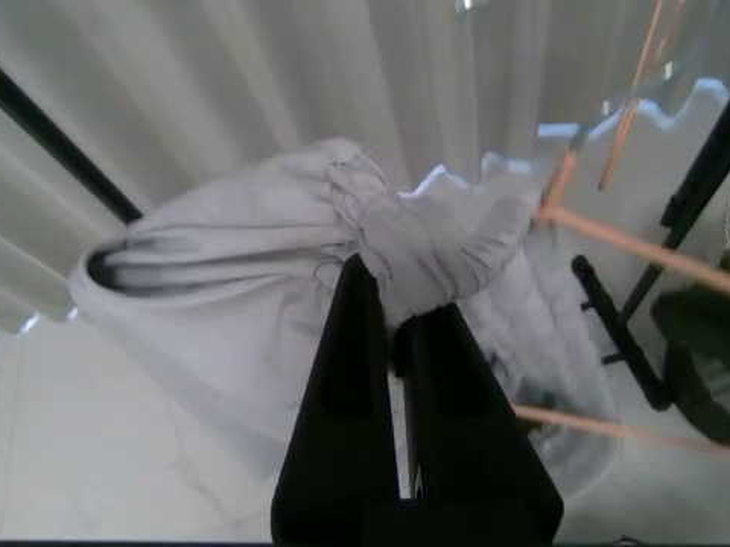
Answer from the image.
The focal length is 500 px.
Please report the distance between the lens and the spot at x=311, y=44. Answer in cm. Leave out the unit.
106.2

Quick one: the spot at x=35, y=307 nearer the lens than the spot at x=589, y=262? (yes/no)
No.

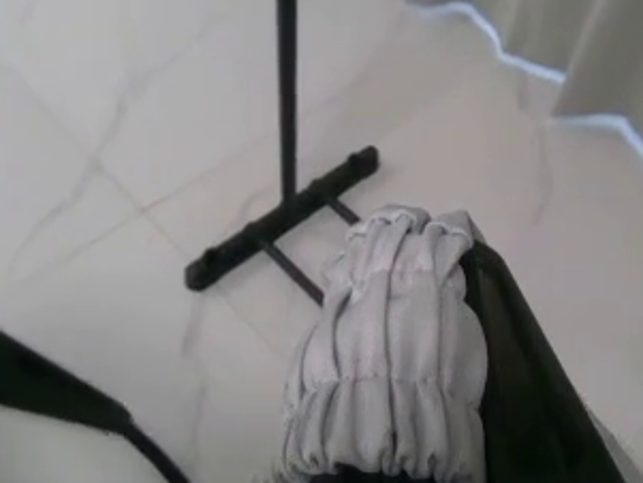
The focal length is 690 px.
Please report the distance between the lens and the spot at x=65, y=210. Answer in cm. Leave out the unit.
117.0

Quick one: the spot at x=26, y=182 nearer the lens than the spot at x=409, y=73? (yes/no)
Yes.

